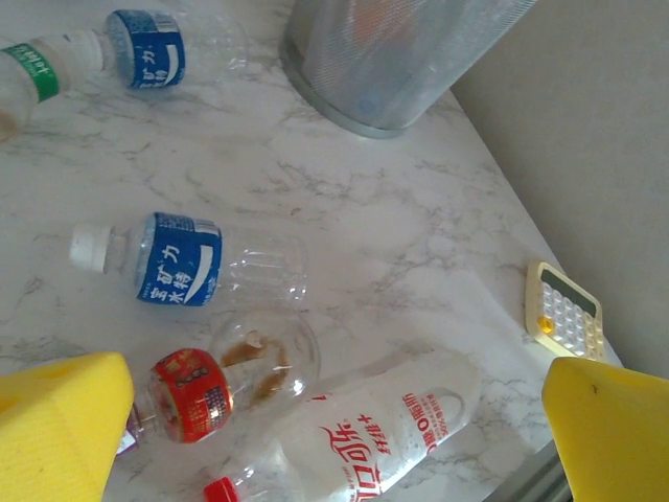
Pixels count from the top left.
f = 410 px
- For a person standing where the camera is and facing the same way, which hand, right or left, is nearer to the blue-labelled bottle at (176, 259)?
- left
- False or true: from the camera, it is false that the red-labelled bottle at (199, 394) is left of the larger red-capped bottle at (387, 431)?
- false
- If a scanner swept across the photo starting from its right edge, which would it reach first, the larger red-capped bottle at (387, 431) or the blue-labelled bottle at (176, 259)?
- the larger red-capped bottle
